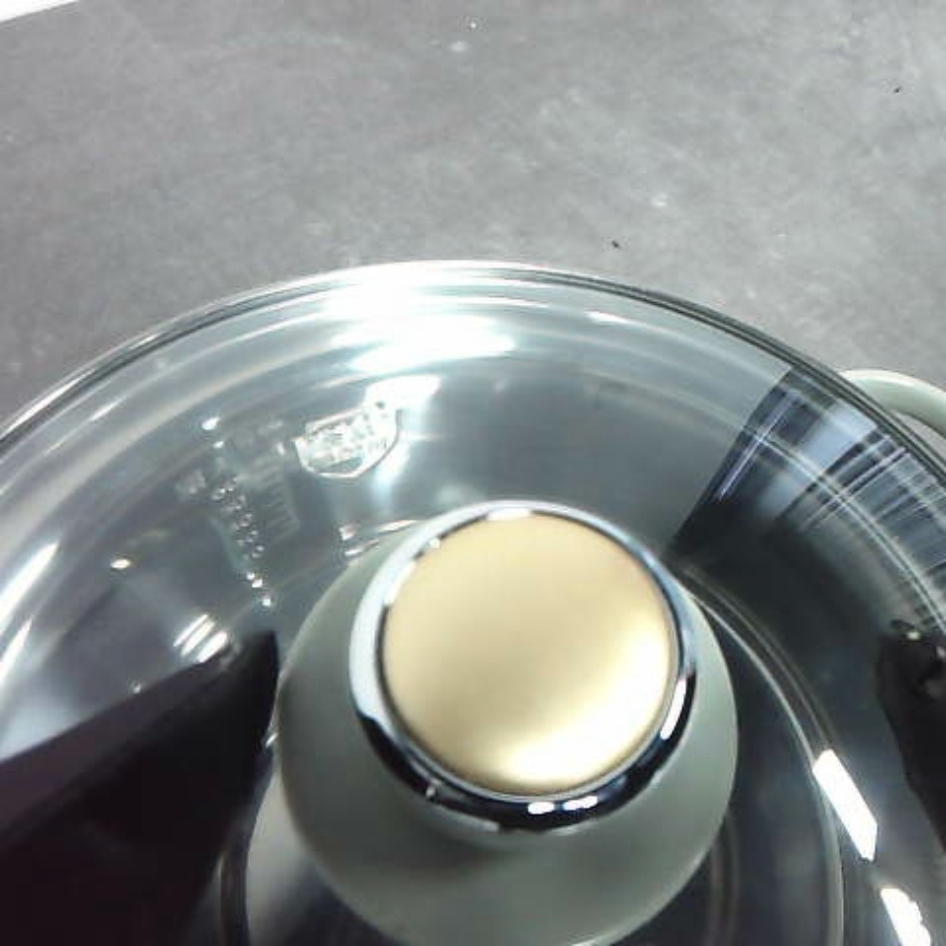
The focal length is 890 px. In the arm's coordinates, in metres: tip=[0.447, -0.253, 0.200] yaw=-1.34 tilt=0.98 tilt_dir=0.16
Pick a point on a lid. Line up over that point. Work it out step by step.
Lid: pixel (176, 503)
Going straight down, the gripper lands at: (581, 654)
Error right in the picture ≈ -0.086 m
Error up in the picture ≈ 0.057 m
Picture right, in the arm's axes = (cos(yaw), sin(yaw)) = (cos(-1.34), sin(-1.34)) = (0.229, -0.973)
Picture up, in the arm's axes = (-sin(yaw), cos(yaw)) = (0.973, 0.229)
Move = error right * picture right + error up * picture up = -0.086 * (0.229, -0.973) + 0.057 * (0.973, 0.229) = (0.036, 0.097) m
New position = tip + move = (0.447, -0.253) + (0.036, 0.097) = (0.483, -0.156) m
Distance to move = sqrt(0.036^2 + 0.097^2) = 0.103 m
Already lined up (within 0.02 m)? 0.103 >= 0.02, so no
